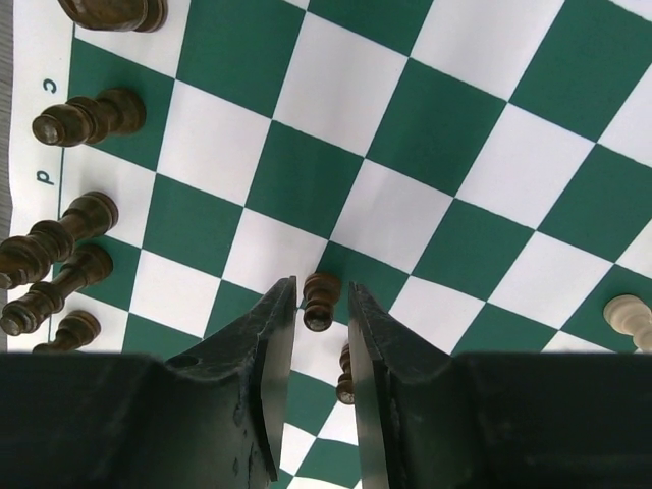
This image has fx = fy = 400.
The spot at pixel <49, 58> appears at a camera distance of 0.141 metres.
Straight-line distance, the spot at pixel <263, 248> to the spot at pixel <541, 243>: 0.113 metres.
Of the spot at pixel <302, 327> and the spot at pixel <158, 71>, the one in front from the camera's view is the spot at pixel <158, 71>.
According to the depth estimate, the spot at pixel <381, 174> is 0.151 metres from the camera.
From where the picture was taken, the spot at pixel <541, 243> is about 0.158 metres away.
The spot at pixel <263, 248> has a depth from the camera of 0.168 metres.
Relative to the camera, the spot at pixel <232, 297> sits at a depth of 0.180 metres.
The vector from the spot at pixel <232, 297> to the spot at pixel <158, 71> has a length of 0.096 metres.
